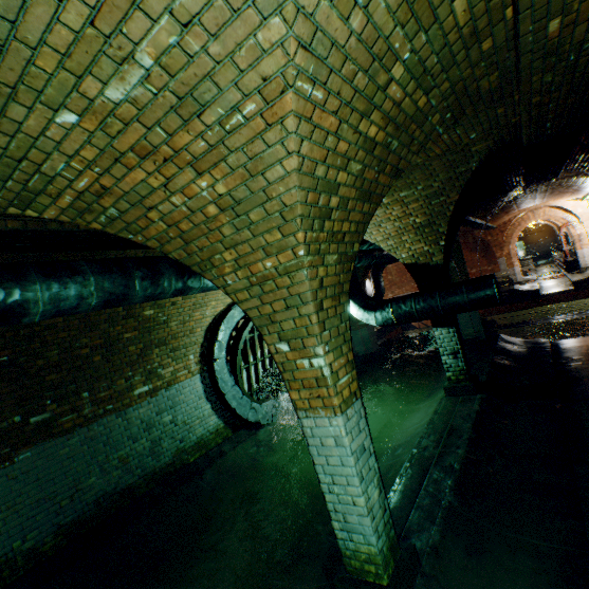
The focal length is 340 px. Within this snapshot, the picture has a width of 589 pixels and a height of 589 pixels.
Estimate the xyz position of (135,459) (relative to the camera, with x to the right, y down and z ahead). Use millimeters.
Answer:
(-2907, 3047, 6243)

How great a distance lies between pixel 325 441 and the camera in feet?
9.76

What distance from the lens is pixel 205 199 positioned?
247cm

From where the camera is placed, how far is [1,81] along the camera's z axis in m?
1.82

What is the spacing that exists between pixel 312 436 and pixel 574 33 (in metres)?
3.90

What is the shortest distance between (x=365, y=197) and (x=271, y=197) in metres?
1.11

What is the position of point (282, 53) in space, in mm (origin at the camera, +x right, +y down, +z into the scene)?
(-50, -1118, 1630)

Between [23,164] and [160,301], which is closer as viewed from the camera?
[23,164]

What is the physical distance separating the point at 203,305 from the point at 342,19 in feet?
22.1

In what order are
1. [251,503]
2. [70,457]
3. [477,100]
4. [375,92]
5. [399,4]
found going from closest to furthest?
[399,4] < [375,92] < [477,100] < [70,457] < [251,503]

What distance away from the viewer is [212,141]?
2.09 meters

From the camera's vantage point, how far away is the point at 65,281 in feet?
12.0

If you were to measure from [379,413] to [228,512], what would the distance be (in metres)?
4.32

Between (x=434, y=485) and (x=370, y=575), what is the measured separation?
1.82 m

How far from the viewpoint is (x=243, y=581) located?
431cm

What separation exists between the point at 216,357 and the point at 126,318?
7.20ft

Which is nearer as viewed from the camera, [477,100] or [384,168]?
[384,168]

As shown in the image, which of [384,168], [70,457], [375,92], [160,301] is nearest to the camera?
[375,92]

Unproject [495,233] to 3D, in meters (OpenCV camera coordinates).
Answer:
(13.59, -4.11, 22.41)

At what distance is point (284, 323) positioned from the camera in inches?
115

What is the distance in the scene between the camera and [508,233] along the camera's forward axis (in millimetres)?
22527

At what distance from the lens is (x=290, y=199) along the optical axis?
2.27m

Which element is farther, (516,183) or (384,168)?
(516,183)
